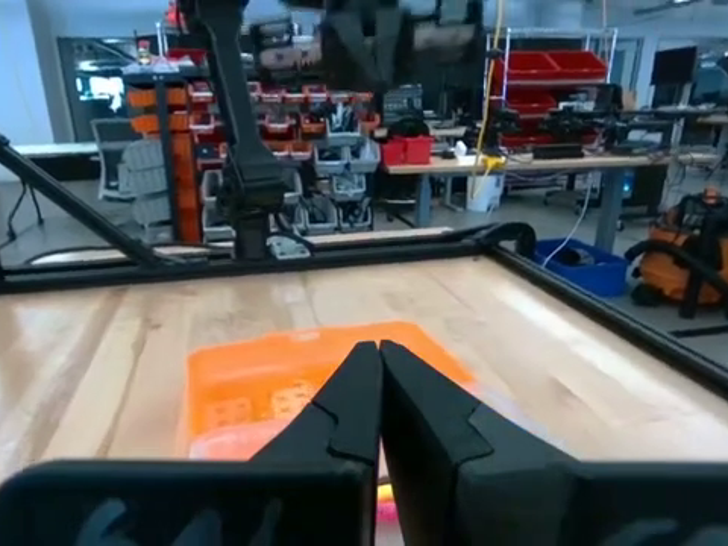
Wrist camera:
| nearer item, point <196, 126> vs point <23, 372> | Point <23, 372>. |
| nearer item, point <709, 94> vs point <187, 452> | Point <187, 452>. |
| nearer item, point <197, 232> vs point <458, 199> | Point <197, 232>. |
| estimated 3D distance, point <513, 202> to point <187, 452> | 4.23 meters. |
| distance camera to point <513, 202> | 4.27 meters. |
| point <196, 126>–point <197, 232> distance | 0.52 meters. |
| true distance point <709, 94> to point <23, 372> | 5.47 meters. |
